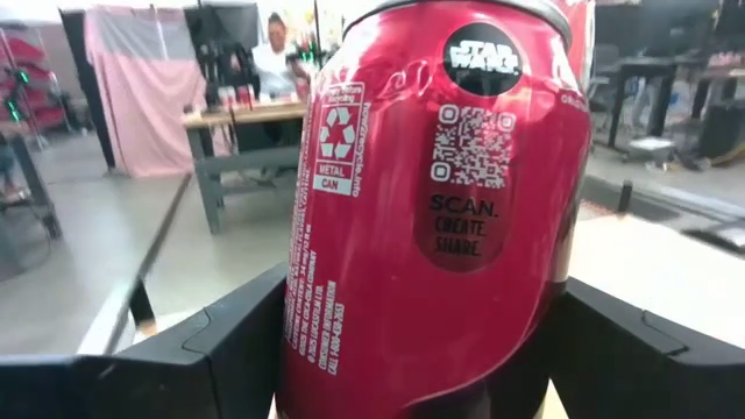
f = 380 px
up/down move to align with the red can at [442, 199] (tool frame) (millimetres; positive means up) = 36
